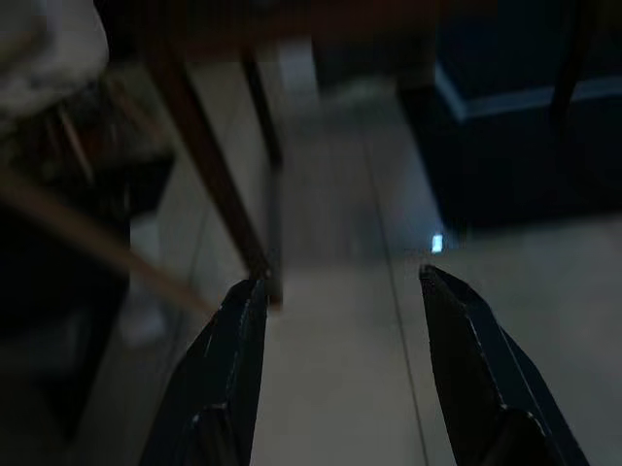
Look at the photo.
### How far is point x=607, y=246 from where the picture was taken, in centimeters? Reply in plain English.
About 92.7 centimeters.

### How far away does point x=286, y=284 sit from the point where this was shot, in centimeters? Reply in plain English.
104.2 centimeters, roughly.

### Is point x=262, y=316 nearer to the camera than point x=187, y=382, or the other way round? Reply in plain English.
Point x=187, y=382, by the look of it.

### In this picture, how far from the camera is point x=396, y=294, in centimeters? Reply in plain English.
Close to 95.8 centimeters.

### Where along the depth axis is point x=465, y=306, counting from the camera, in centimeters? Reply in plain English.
Around 8.3 centimeters.

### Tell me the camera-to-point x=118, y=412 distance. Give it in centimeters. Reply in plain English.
Around 89.6 centimeters.

